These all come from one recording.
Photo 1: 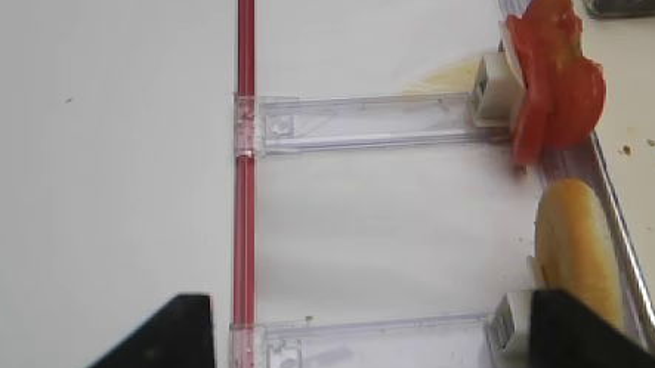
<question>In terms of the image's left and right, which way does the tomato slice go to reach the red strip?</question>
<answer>Left</answer>
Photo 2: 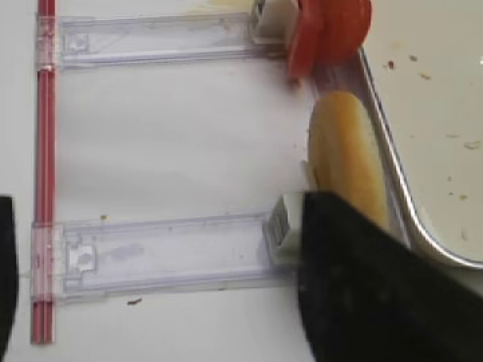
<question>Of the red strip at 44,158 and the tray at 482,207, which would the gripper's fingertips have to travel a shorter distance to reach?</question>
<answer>The red strip</answer>
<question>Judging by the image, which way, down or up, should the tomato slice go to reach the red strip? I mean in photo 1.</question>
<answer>Down</answer>
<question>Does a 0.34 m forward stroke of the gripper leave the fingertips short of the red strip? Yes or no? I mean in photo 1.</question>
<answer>No</answer>
